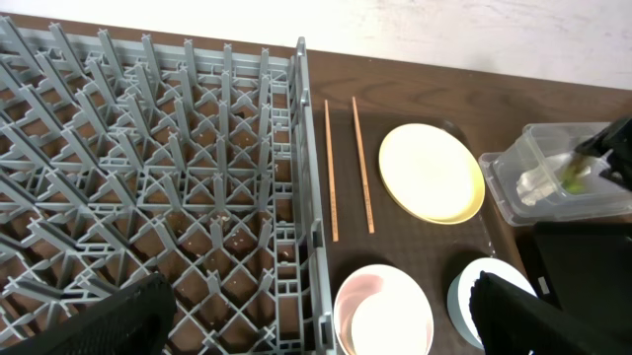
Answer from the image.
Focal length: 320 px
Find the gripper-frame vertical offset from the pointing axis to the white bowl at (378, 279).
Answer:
down: 21.3 centimeters
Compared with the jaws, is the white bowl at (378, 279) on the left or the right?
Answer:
right
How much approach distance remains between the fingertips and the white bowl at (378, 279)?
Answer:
22.8 centimeters
